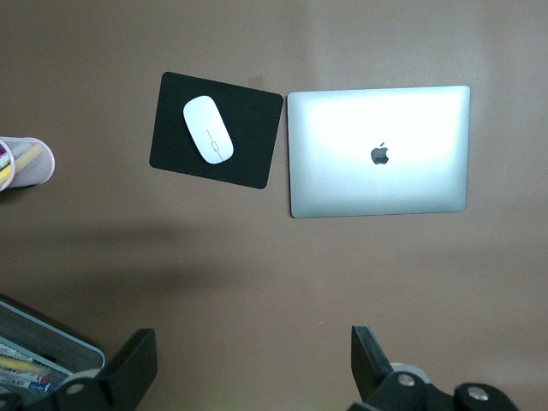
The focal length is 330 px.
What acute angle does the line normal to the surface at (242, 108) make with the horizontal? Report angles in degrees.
About 90 deg.
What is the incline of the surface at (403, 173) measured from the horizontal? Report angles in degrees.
About 1 deg.
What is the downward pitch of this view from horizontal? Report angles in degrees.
About 82 deg.
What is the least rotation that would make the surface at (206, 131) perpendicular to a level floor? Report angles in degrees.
About 85 deg.
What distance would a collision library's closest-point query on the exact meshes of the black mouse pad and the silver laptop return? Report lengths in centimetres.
About 0.9 cm.
